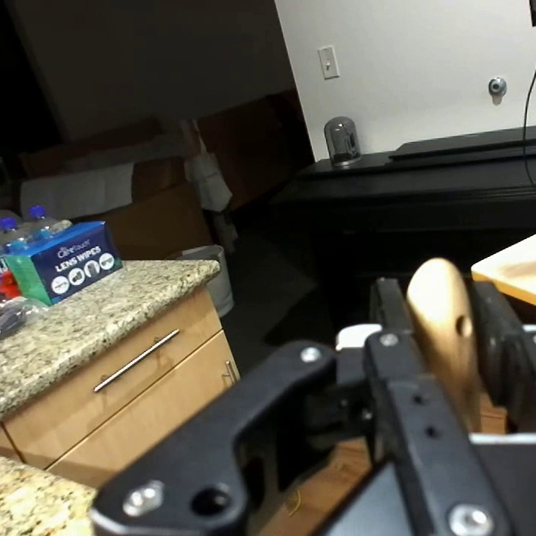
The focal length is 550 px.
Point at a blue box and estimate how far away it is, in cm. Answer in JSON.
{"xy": [70, 261], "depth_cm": 115.0}
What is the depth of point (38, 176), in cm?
412.6
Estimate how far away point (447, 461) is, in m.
0.09
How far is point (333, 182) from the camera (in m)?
1.94
